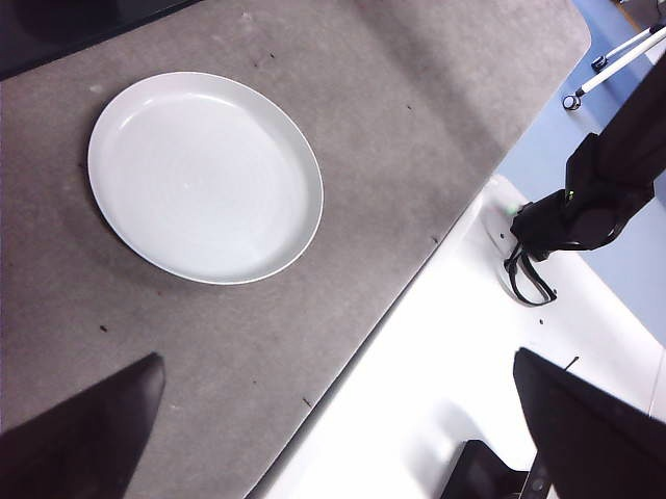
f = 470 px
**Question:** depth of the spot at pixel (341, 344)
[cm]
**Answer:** 41

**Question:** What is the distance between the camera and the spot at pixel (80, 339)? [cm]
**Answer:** 32

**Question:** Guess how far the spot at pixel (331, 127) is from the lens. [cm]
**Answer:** 48

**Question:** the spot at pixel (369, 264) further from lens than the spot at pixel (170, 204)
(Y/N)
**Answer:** Y

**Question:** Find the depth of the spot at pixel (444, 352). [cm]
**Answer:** 46

